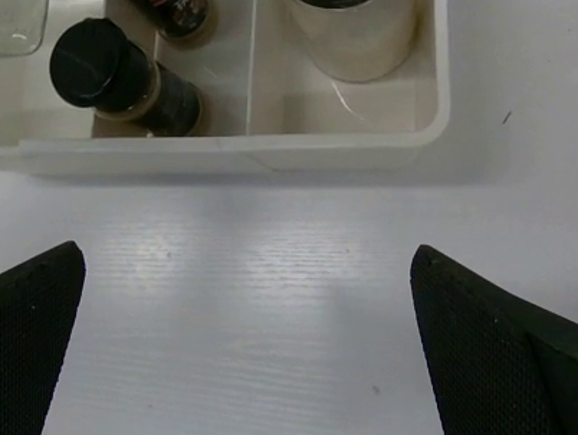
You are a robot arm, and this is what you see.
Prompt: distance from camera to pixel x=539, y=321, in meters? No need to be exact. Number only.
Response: 0.10

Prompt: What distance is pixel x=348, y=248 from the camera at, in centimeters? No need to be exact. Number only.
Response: 32

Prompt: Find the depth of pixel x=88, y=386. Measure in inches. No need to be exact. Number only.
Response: 14

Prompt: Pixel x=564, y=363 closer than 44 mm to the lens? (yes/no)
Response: No.

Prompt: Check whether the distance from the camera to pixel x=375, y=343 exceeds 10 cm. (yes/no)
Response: Yes.

